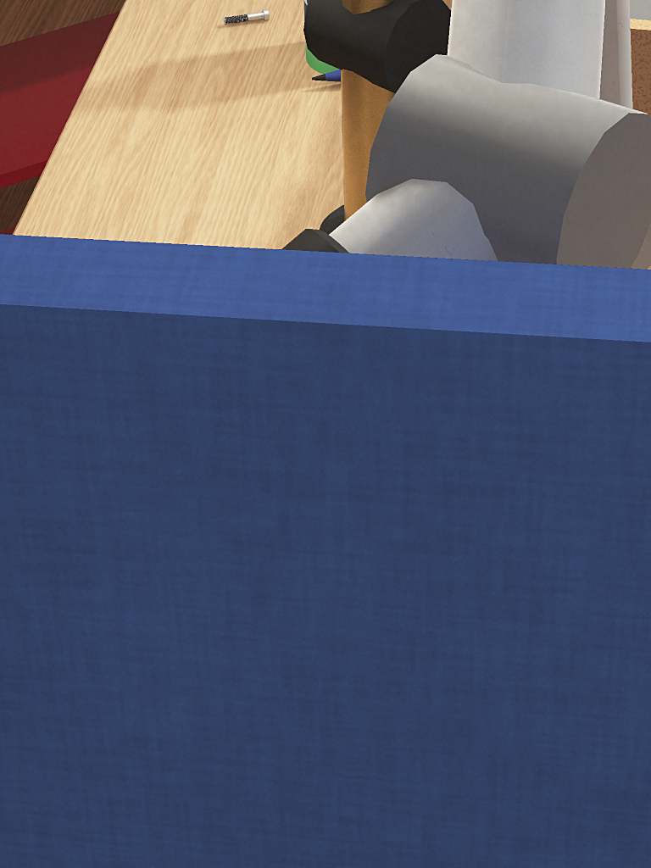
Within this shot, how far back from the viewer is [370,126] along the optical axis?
113.7 cm

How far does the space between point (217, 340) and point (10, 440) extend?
0.04 metres

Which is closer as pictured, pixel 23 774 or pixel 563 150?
pixel 23 774

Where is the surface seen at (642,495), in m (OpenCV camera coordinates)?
(0.050, 0.010, 0.348)

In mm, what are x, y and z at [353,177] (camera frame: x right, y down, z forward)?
(15, -135, 1162)

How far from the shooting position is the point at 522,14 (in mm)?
832

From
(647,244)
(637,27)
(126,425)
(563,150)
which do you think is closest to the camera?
(126,425)

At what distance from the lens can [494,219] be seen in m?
0.80

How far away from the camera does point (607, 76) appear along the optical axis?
101.7 cm

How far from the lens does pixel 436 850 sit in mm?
404

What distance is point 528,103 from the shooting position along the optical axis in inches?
31.79

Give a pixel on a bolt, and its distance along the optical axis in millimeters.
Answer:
(247, 17), 1464 millimeters

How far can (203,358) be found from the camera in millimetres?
344

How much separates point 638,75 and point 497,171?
42.9cm

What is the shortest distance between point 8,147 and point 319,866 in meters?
1.91

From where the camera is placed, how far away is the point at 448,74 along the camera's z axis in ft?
2.71

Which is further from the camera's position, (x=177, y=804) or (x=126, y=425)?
(x=177, y=804)
